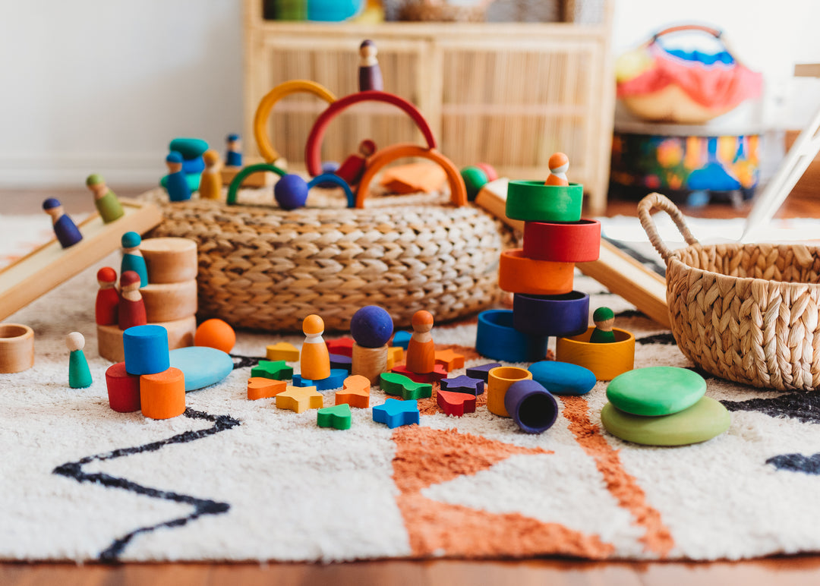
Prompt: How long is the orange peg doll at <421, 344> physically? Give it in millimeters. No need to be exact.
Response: ~59 mm

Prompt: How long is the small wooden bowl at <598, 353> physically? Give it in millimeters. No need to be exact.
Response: ~74 mm

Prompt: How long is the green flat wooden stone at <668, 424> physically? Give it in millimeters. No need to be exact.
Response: ~102 mm

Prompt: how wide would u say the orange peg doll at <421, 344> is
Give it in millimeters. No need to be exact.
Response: ~25 mm

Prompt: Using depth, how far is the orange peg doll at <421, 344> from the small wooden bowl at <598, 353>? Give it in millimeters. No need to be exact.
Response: ~166 mm

